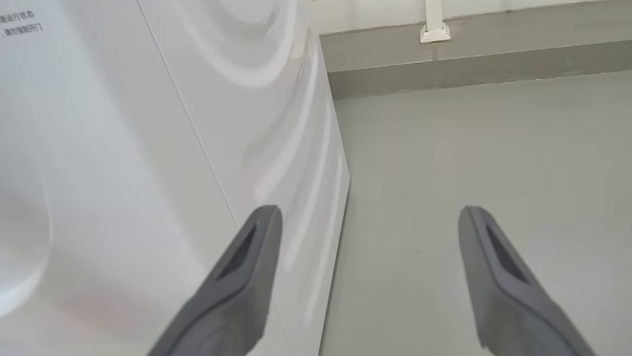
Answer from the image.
Which one is more distant from the lens: the spot at pixel (x=316, y=60) or the spot at pixel (x=365, y=27)?
[1] the spot at pixel (x=365, y=27) [2] the spot at pixel (x=316, y=60)
1
distance camera the spot at pixel (x=343, y=170)
[1] 0.18 m [2] 0.38 m [3] 0.09 m [4] 0.80 m
4
What distance separates the spot at pixel (x=498, y=38) from the camera?
[1] 1.05 m [2] 2.00 m
1
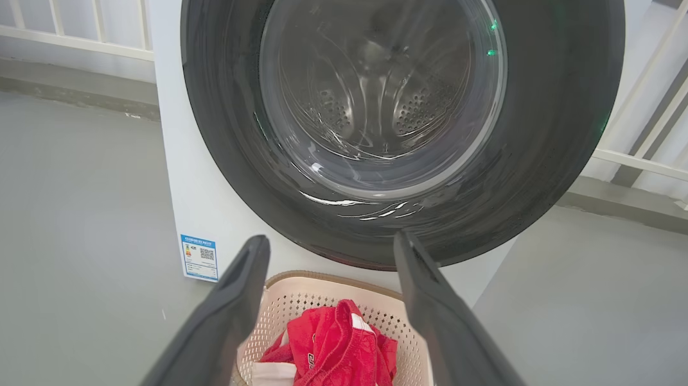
Which one is more distant from the lens: the spot at pixel (x=316, y=375) or the door at (x=548, y=125)?
[1] the spot at pixel (x=316, y=375) [2] the door at (x=548, y=125)
1
distance camera the spot at pixel (x=647, y=142)
[1] 1.94 m [2] 1.23 m
2
What distance separates the spot at pixel (x=135, y=370) from the camera?
[1] 0.14 m [2] 0.47 m [3] 0.08 m [4] 0.26 m
2
